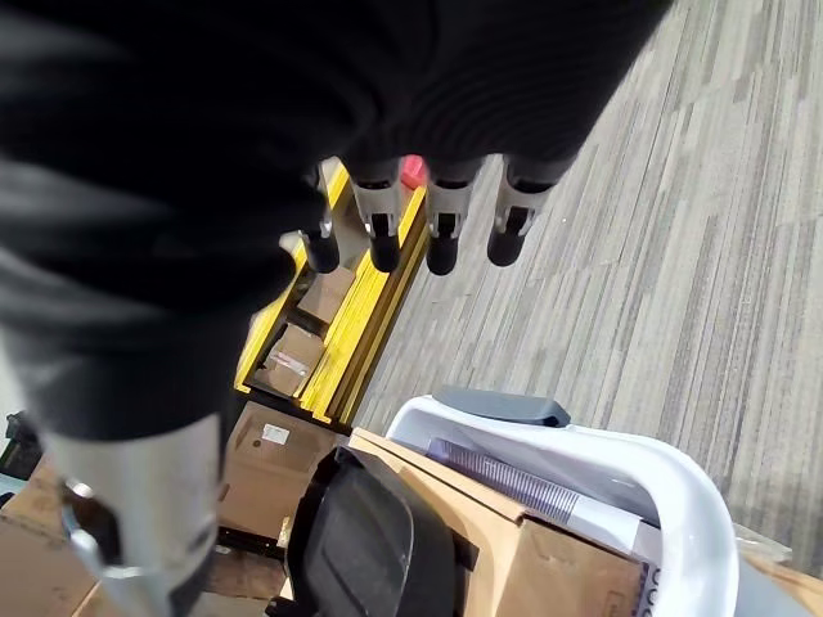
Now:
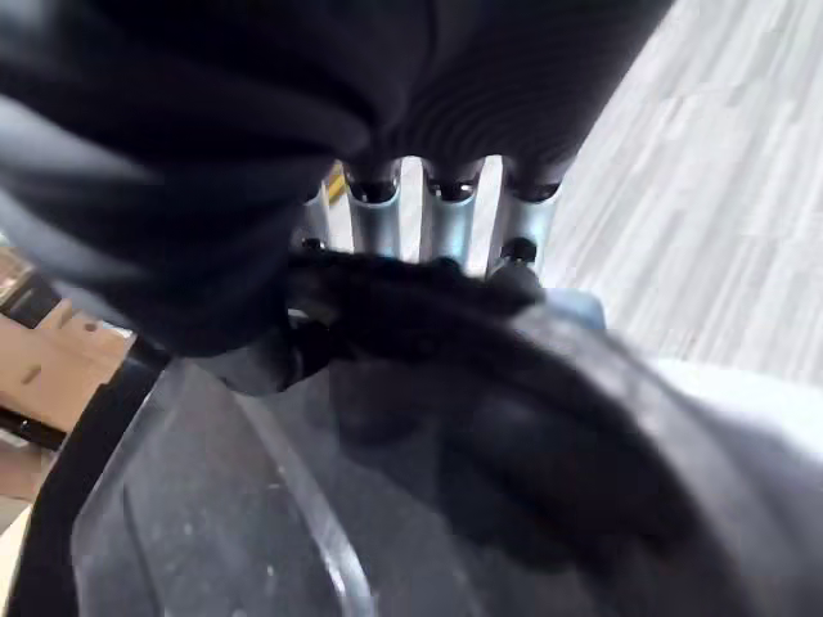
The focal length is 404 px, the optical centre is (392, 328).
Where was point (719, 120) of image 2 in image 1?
[729, 117]
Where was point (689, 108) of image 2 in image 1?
[699, 113]
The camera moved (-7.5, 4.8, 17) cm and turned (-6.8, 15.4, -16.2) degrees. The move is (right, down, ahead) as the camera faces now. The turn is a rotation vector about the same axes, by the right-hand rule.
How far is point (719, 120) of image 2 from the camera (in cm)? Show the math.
In image 1: (729, 117)
Lens distortion: small
Corrected for the turn = (729, 117) rotated by (6.8, -15.4, 16.2) degrees = (631, 175)
Disparity in x = 631 - 719 = -88 px
Pixels from centre = 631 - 392 = 239 px
Depth = (focal length · move right - pixels from centre · move ahead) / disparity = (404 · (-7.5) - 239 · 17) / (-88) = (-3030 - 4063) / (-88) = -7093 / (-88) = 80.6 cm
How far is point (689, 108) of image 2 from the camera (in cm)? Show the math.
In image 1: (699, 113)
Lens distortion: small
Corrected for the turn = (699, 113) rotated by (6.8, -15.4, 16.2) degrees = (612, 162)
Disparity in x = 612 - 689 = -77 px
Pixels from centre = 612 - 392 = 220 px
Depth = (focal length · move right - pixels from centre · move ahead) / disparity = (404 · (-7.5) - 220 · 17) / (-77) = (-3030 - 3740) / (-77) = -6770 / (-77) = 87.9 cm
